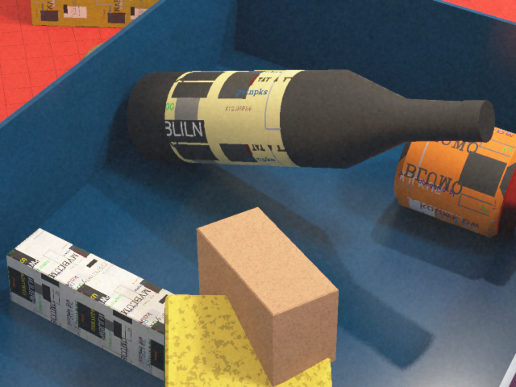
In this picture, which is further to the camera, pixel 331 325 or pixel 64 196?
pixel 64 196

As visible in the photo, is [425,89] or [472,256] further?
[425,89]

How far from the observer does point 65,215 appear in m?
0.937

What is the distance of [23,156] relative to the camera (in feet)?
2.846

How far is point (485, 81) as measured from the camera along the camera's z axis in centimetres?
103.4

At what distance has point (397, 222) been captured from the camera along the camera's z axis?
95.7 centimetres

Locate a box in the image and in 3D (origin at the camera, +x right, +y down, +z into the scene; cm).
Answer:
[270,293], at (0.8, 6.1, 70.5)

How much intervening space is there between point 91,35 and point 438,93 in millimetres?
353

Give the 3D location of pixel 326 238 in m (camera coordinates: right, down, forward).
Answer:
(0.056, 0.036, 0.935)

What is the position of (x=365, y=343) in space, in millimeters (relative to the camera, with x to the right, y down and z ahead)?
(79, 109, 846)

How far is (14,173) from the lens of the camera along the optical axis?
0.863 meters

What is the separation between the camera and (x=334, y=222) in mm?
951

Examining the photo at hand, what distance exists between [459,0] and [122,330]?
2.103ft

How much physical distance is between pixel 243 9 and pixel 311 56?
81 mm

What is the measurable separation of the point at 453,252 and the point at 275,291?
26.8cm

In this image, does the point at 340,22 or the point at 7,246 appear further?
the point at 340,22

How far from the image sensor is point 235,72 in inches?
36.71

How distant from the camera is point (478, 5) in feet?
4.139
